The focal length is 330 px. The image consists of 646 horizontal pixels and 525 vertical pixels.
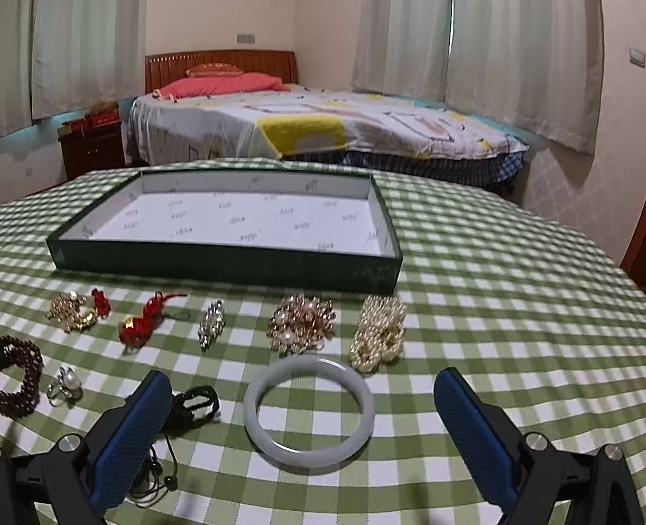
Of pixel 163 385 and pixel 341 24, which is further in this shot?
pixel 341 24

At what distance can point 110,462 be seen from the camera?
5.6 centimetres

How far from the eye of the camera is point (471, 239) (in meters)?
0.358

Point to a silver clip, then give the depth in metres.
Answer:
(211,324), 0.203 metres

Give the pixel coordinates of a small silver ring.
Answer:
(65, 385)

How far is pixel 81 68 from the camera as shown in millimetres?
1511

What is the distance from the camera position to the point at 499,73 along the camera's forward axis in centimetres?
126.5

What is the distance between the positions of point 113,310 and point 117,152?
2.173m

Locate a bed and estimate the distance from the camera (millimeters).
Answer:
(311, 123), 673 millimeters

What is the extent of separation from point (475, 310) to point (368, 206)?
0.204m

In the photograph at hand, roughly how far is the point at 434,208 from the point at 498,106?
4.590 ft

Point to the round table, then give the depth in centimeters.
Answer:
(548,345), 21.0 centimeters

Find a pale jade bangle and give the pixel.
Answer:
[309,412]

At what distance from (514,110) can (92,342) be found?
1.771 metres

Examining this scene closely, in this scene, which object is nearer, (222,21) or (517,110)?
(517,110)

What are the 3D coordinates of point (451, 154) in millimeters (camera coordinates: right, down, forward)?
(446, -378, 1017)

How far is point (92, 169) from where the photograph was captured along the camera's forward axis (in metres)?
1.733

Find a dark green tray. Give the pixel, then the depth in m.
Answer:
(226, 266), 0.240 m

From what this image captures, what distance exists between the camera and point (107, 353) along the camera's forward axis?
17.4 centimetres

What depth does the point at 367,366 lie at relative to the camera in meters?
0.182

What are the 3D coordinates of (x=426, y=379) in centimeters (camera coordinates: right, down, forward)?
(6.5, 7.0, 18.2)

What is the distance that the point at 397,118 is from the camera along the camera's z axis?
3.301 feet
